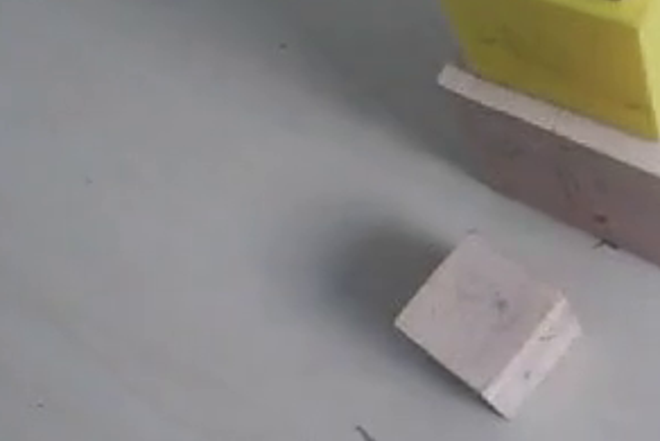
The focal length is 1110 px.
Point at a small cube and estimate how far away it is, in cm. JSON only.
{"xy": [498, 326], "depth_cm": 34.1}
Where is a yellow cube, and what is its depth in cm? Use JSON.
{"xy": [613, 59], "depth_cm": 27.2}
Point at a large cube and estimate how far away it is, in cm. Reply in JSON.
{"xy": [654, 200], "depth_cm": 32.1}
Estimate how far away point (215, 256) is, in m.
0.425
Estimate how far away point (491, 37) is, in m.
0.297
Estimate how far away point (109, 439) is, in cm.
40.8
